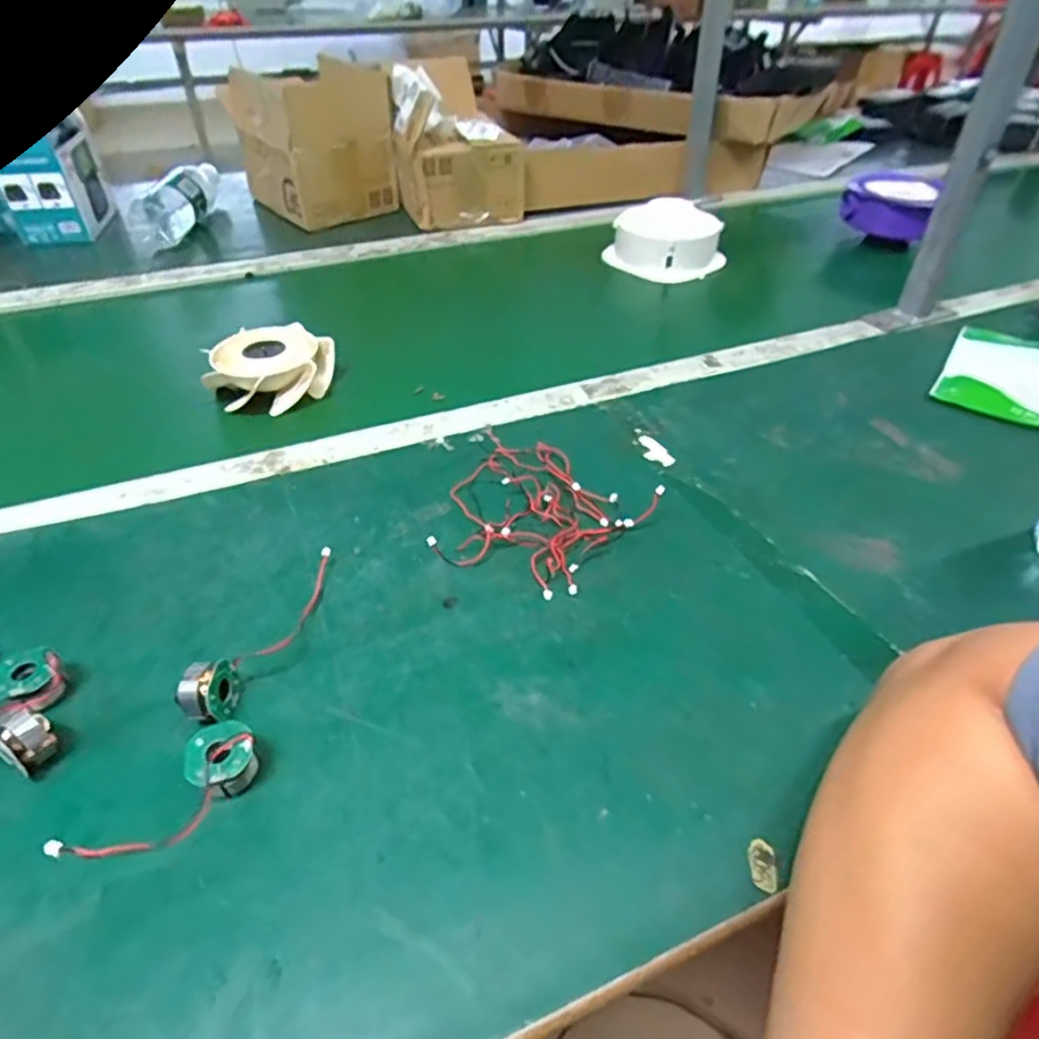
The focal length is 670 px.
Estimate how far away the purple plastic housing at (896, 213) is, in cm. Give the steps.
Opposite edges: (839, 206), (935, 206)
Actual size ~ 13.4 cm
Size in the image = 935 - 839 = 96 px
Distance = focal length * actual size / size in the image = 670 * 13.4 / 96 = 93.5 cm
